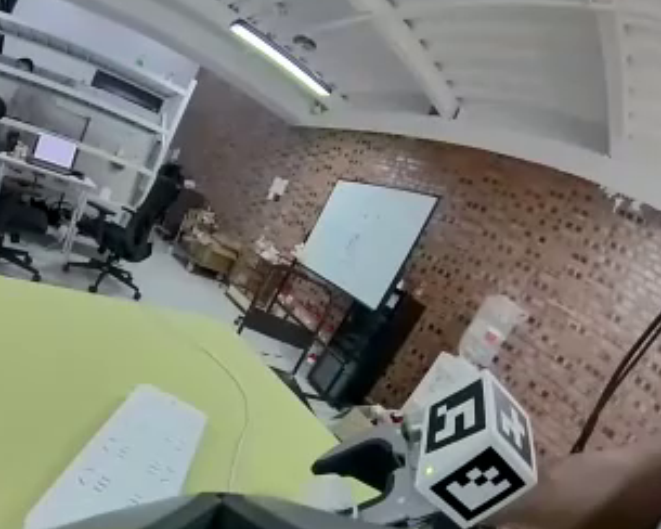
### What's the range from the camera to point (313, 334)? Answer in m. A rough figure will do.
2.1

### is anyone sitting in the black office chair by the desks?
No, the black office chair is empty.

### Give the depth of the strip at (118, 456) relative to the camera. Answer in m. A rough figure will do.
0.2

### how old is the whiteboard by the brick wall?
Can't tell from the photo.

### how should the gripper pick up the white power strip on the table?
Grasp it across its narrow width near the middle, and watch that the cord doesn't snag.

